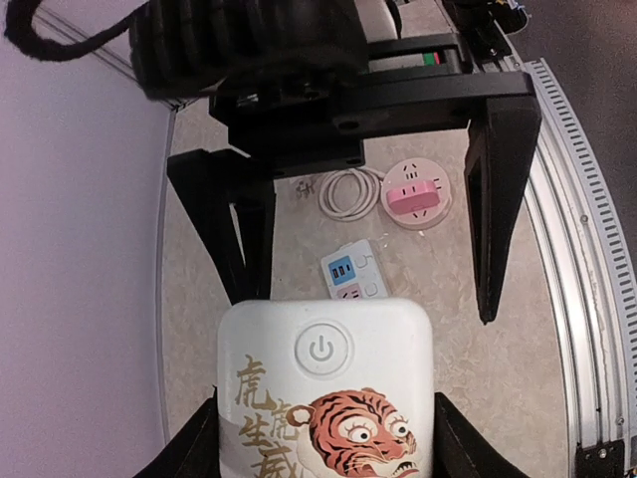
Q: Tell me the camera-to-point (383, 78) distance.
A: 4.1 in
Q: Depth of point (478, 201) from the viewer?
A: 4.5 in
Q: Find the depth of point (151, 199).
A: 31.0 in
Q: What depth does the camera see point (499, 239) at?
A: 4.1 in
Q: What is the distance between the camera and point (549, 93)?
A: 17.1 in
